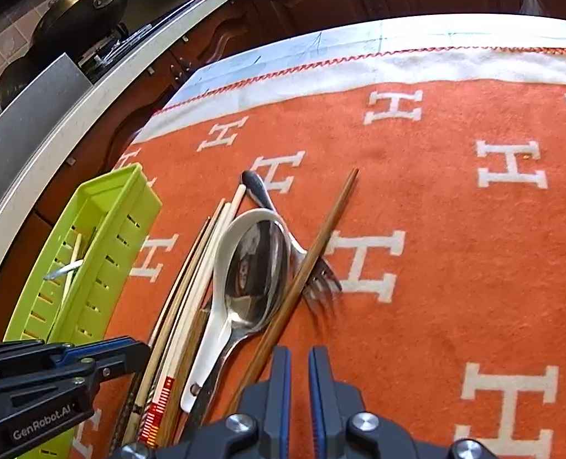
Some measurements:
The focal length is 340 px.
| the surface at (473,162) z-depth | 19.0 centimetres. |
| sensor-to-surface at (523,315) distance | 12.5 centimetres. |
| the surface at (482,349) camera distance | 12.6 centimetres. |
